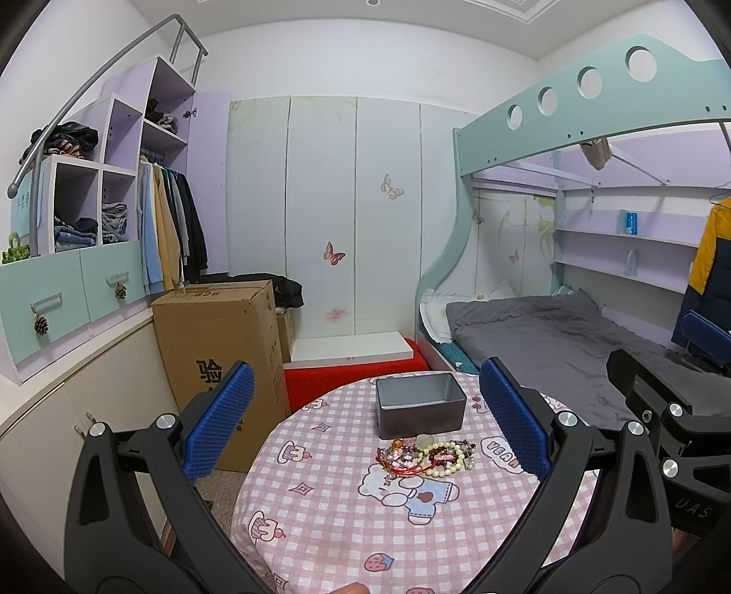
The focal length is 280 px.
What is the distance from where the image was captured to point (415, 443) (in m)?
0.388

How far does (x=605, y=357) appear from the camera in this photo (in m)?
0.865

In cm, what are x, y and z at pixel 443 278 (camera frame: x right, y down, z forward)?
(46.9, -2.2, 170.2)

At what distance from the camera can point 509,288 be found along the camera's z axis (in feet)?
5.767

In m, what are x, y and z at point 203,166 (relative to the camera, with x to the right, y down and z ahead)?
(-0.923, -0.647, 1.300)

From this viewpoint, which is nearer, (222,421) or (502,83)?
(222,421)

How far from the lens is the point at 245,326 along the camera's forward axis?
34.65 inches

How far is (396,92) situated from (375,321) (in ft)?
4.759

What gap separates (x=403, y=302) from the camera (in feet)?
5.629

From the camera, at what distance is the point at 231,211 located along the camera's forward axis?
1.454 metres

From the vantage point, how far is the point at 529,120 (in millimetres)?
873

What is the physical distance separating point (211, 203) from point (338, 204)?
0.727m

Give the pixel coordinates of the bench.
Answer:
[347, 526]

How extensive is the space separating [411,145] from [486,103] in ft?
2.387

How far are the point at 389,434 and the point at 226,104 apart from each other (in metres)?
1.761

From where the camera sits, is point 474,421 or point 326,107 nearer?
point 474,421

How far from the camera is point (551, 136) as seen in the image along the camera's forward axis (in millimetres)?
777

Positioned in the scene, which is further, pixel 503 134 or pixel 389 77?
pixel 389 77
